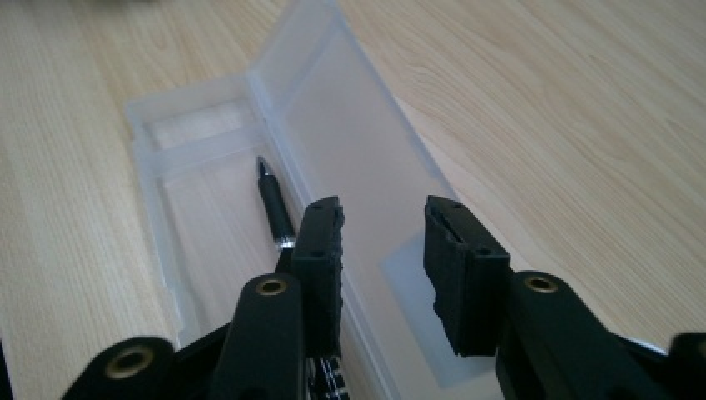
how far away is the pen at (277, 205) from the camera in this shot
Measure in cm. about 19.8 cm
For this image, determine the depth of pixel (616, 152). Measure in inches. about 9.7 in
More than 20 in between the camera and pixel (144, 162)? no
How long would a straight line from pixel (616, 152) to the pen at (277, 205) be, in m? about 0.230 m
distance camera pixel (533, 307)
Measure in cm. about 6.3 cm
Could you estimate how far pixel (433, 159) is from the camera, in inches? about 8.9 in
